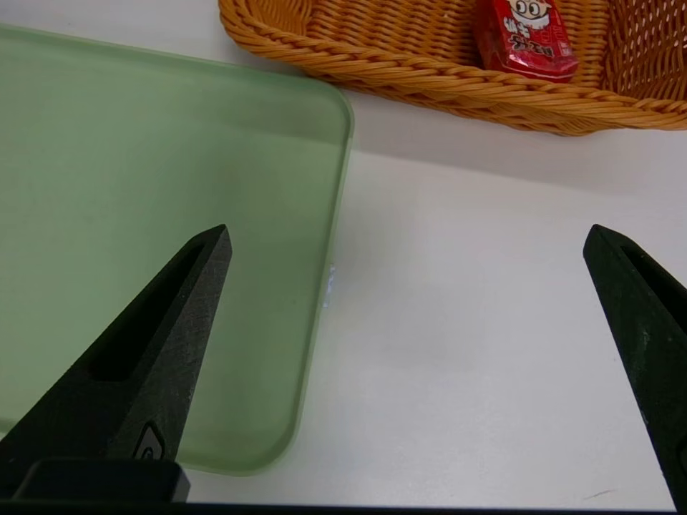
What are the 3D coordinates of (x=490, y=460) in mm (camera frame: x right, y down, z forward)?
(94, 129, 289)

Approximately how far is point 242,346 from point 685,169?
34.9 centimetres

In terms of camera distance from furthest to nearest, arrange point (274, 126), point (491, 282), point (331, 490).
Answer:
1. point (274, 126)
2. point (491, 282)
3. point (331, 490)

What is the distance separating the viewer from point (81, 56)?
0.350 metres

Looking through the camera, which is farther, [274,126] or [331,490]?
[274,126]

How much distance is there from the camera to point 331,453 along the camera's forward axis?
11.42 inches

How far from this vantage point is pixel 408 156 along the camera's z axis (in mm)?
337

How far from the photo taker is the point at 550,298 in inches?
12.31

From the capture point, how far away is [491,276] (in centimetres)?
31.6

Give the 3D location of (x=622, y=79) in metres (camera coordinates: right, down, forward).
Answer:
(0.201, -0.128, 0.324)

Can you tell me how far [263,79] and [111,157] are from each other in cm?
12.1

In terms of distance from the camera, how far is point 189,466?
0.288 meters

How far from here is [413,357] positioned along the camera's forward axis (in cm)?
30.4

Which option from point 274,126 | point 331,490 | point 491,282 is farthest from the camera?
point 274,126

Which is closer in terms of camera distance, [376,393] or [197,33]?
[376,393]

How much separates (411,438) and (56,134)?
32.1 centimetres

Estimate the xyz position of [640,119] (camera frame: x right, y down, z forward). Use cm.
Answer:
(16.8, -7.8, 25.3)

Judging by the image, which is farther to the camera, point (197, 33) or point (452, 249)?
point (197, 33)

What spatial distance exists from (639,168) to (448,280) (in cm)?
17.3

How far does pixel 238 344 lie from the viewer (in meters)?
0.305

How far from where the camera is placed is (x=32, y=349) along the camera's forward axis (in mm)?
303

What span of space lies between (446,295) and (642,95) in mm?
188

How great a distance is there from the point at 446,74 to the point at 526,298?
0.158m
